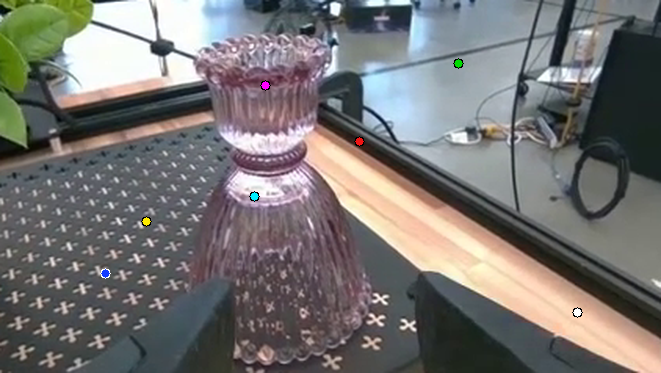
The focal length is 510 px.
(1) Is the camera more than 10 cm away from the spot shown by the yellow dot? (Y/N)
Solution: Y
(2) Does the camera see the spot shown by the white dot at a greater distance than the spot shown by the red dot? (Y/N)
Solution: N
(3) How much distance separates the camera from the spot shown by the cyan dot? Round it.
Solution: About 15 cm.
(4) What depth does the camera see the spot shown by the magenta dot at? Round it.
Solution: I'd estimate 13 cm.
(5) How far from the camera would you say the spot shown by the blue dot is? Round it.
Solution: Looks like 20 cm.
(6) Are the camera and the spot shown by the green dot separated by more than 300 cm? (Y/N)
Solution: Y
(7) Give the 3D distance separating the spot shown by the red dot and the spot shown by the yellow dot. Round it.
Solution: It's about 40 cm.
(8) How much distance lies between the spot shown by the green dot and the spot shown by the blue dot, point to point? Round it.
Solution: Around 360 cm, point to point.
